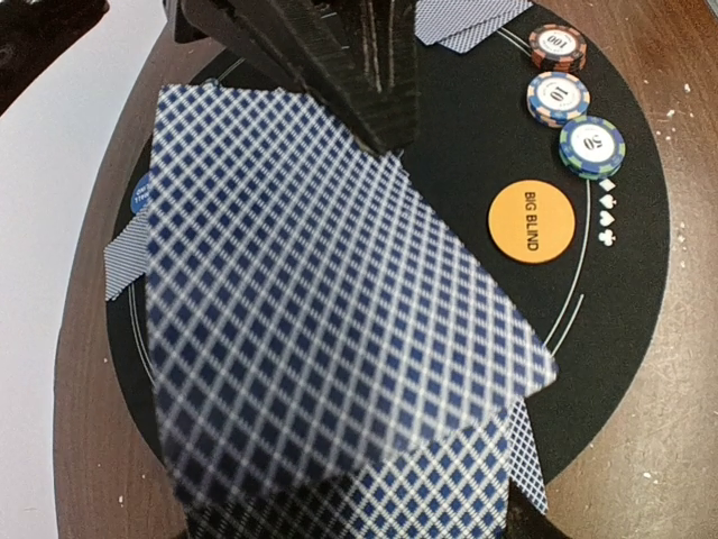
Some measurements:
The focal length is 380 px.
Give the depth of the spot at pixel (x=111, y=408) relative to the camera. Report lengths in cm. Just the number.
29.0

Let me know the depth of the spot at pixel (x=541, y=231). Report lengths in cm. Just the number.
18.9

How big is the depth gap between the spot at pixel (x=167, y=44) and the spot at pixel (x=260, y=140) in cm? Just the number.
36.0

